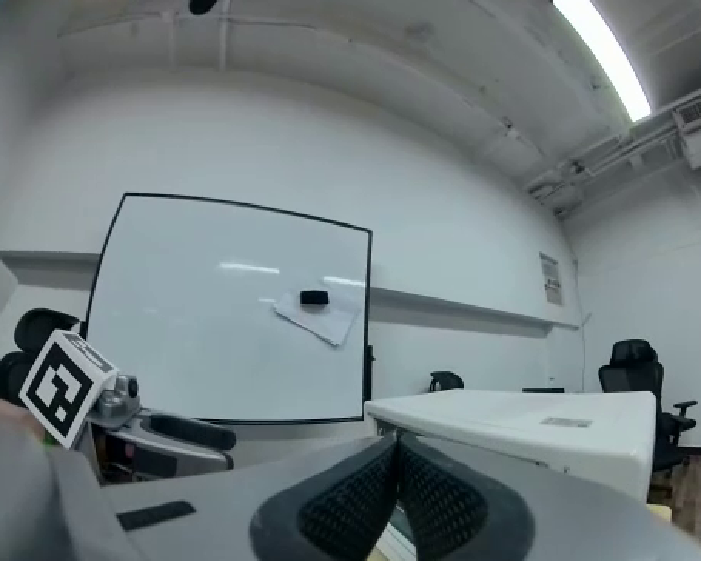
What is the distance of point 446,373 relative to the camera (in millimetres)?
1195

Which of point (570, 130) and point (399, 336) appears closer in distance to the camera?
point (399, 336)

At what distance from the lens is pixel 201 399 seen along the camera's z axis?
2.401 feet

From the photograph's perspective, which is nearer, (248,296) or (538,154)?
(248,296)

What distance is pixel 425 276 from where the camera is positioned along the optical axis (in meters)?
1.334

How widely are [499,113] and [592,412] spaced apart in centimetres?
229.2

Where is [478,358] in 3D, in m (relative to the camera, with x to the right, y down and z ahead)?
(0.897, 0.542, 1.413)

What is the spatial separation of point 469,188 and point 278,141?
1.456 metres

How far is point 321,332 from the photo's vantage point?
0.927 meters

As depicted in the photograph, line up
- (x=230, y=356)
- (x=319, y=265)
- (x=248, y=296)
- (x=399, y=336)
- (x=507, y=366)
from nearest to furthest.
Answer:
(x=230, y=356), (x=248, y=296), (x=319, y=265), (x=399, y=336), (x=507, y=366)

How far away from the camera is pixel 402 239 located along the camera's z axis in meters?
1.369

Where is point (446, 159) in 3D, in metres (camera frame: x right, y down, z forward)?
(0.749, -1.045, 1.773)

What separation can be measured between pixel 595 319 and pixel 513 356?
1.383 metres

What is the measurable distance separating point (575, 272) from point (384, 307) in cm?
260.5

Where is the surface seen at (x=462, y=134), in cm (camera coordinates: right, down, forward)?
(94.2, -136.9, 182.6)

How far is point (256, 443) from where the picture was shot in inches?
36.99

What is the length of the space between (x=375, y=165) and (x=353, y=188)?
0.915 feet

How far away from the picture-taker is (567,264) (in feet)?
6.601

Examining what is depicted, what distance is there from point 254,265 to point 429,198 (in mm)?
1220

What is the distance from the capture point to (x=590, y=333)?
166.8cm

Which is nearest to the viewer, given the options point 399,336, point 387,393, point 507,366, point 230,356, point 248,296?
point 230,356

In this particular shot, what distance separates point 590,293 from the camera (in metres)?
1.773

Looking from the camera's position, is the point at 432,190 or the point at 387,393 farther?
the point at 432,190
